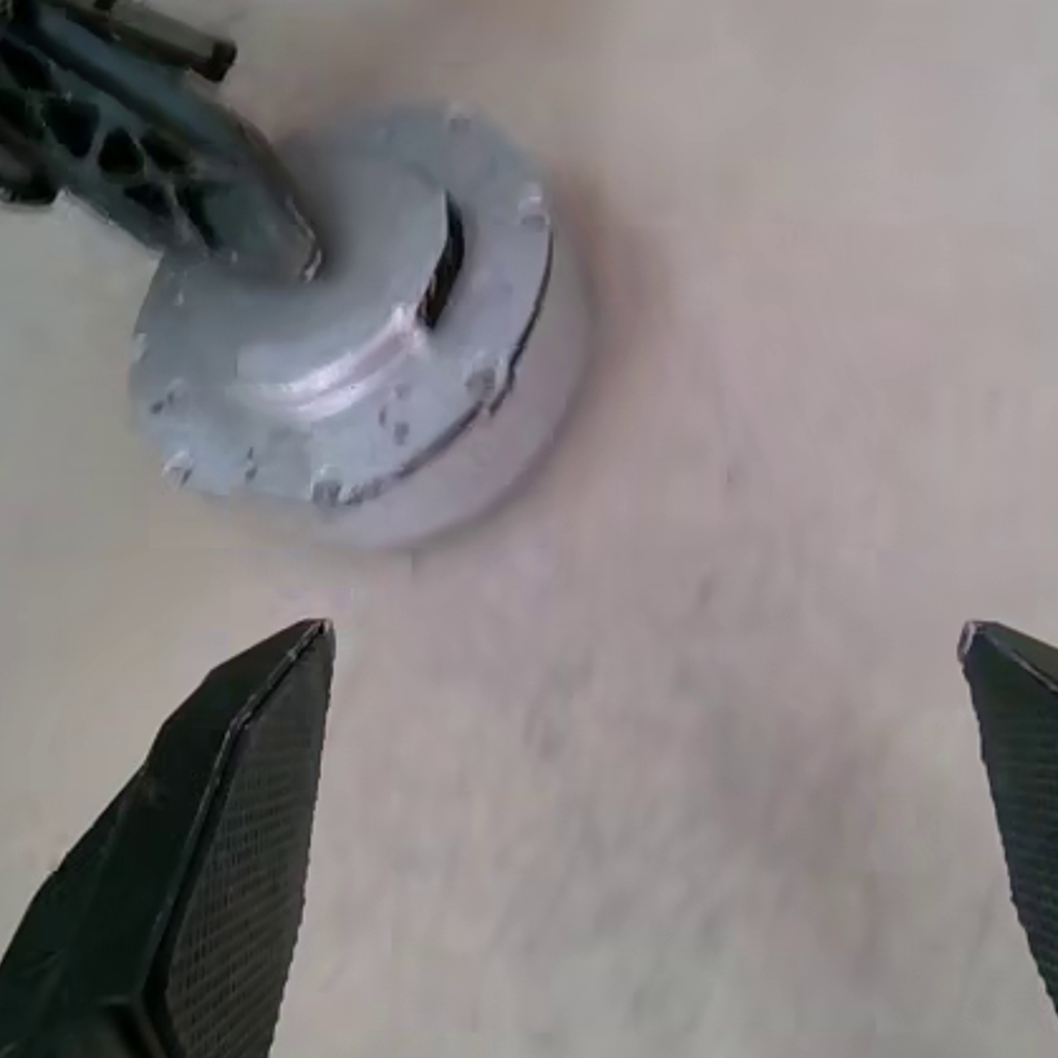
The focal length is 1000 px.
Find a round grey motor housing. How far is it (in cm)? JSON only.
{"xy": [382, 395], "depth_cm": 17.9}
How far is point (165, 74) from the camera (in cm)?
17.1
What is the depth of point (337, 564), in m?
0.198
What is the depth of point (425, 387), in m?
0.176
